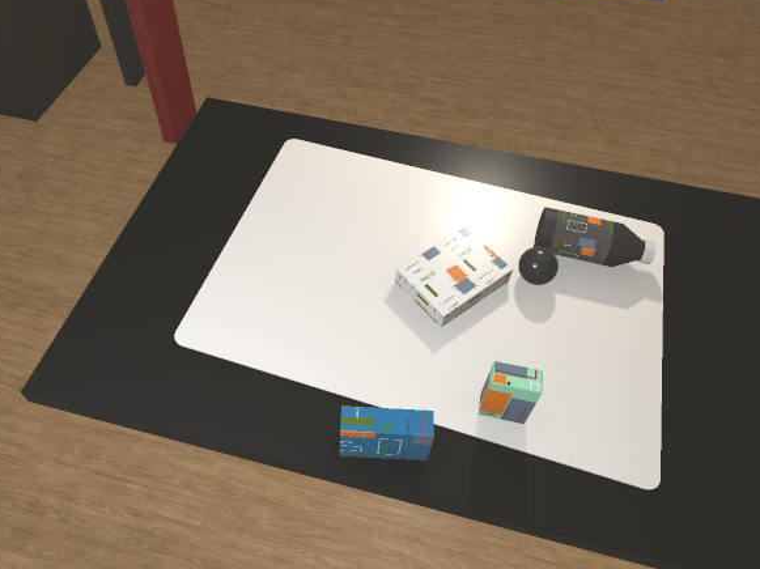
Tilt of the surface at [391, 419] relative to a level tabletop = 0°
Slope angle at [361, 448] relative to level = 90°
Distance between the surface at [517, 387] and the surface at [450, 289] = 17 cm
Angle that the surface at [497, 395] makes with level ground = 90°
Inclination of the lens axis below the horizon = 54°
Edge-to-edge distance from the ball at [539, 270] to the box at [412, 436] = 24 cm
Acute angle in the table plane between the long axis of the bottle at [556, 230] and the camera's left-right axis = 14°
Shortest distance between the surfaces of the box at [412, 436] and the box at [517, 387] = 6 cm
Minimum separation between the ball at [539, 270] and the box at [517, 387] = 16 cm
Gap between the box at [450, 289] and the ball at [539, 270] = 1 cm
